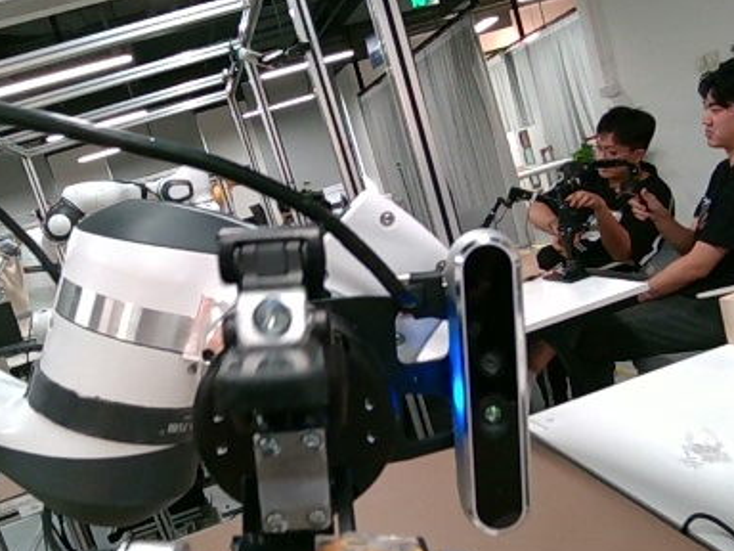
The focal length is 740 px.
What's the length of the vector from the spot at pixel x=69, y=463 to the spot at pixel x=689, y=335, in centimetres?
Roughly 217.0 centimetres.

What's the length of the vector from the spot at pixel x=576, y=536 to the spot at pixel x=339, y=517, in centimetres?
Roughly 87.1 centimetres.

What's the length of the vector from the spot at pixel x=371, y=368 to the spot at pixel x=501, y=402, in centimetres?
Roughly 3.5 centimetres.

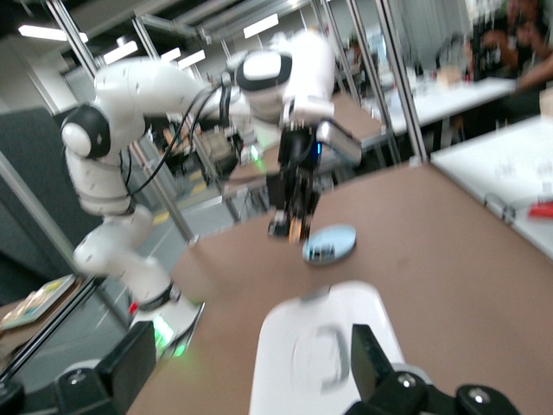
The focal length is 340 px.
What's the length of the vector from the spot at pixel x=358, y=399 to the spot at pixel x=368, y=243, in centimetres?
Roughly 65.0 centimetres.

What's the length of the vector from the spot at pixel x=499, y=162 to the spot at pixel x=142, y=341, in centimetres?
Roughly 139.6 centimetres.

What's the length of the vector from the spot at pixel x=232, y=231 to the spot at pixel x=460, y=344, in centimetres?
Roughly 115.3 centimetres.

